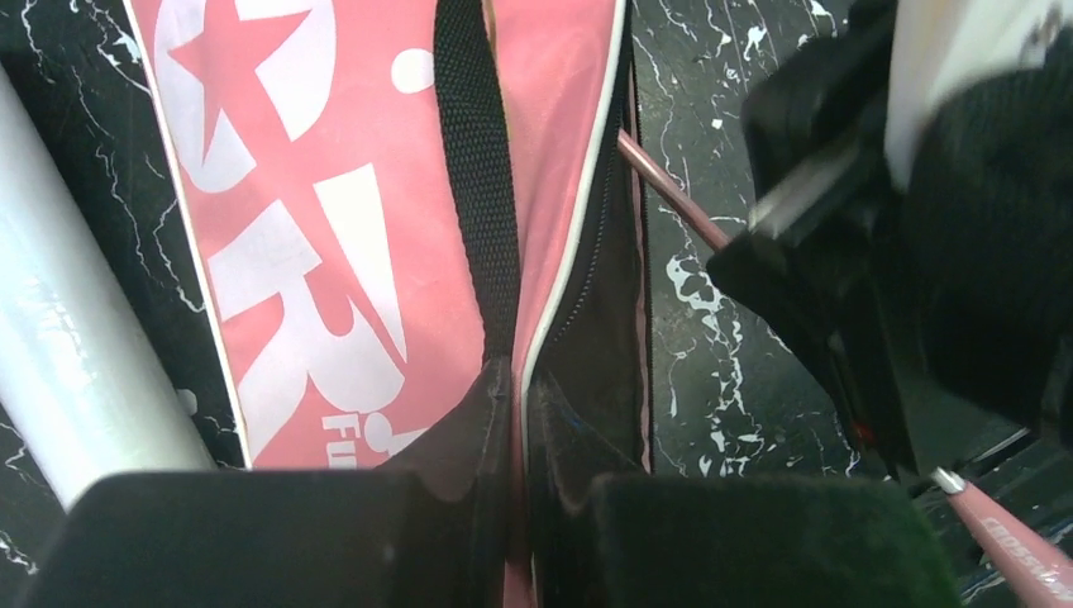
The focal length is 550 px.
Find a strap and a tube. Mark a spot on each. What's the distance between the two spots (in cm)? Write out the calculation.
Strap: pixel (475, 166), depth ≈ 15.4 cm
Tube: pixel (77, 356), depth ≈ 27.2 cm
Gap across the image ≈ 22.0 cm
Depth gap = 27.2 − 15.4 = 11.8 cm
Total distance = √(gap across the image² + depth gap²) = √(22.0² + 11.8²) = 25.0 cm
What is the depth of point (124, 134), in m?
0.302
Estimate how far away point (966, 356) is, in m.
0.091
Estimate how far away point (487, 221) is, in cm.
14.9
